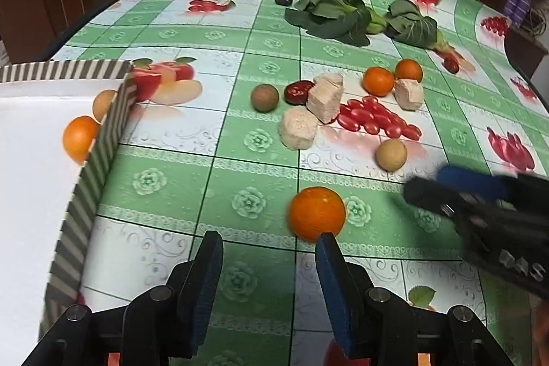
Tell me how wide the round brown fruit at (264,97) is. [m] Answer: Maybe 0.023m.
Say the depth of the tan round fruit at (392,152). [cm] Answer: About 19.1cm from the camera.
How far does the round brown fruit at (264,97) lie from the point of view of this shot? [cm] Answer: Roughly 21.6cm from the viewpoint.
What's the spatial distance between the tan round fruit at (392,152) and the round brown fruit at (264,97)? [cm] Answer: Close to 10.3cm.
